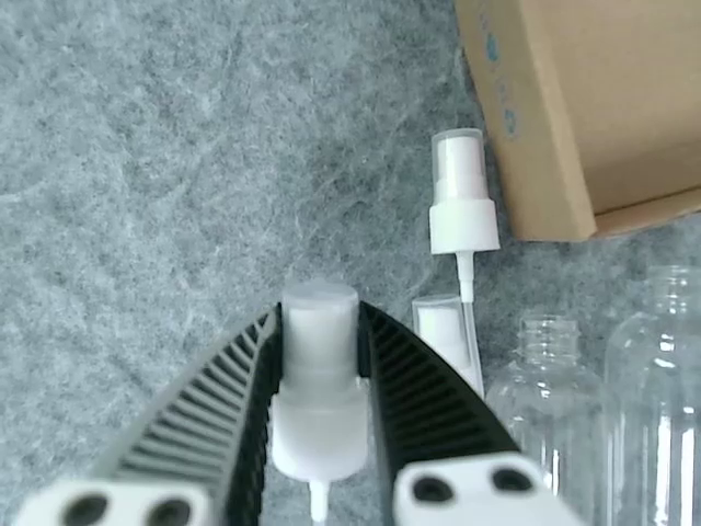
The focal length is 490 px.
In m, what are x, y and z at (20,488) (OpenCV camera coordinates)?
(-0.127, 0.085, 0.189)

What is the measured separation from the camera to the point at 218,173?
177 millimetres

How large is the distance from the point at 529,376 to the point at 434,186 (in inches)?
3.07

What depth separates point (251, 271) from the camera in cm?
17.9

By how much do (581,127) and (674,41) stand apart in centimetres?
4.7

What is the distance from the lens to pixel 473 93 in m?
0.181

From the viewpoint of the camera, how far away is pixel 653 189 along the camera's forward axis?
0.188m

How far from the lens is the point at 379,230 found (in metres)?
0.179

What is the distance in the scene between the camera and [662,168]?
187 millimetres

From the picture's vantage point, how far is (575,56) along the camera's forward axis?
185mm

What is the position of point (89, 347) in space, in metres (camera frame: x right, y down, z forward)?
(-0.096, 0.030, 0.183)

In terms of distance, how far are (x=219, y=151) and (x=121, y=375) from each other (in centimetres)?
9.0

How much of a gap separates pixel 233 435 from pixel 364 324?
0.167 ft

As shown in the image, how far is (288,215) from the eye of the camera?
0.581 feet

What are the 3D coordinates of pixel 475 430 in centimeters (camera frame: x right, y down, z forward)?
(2.4, 3.0, 9.2)

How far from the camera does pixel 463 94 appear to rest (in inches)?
7.08

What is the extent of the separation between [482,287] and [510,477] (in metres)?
0.110
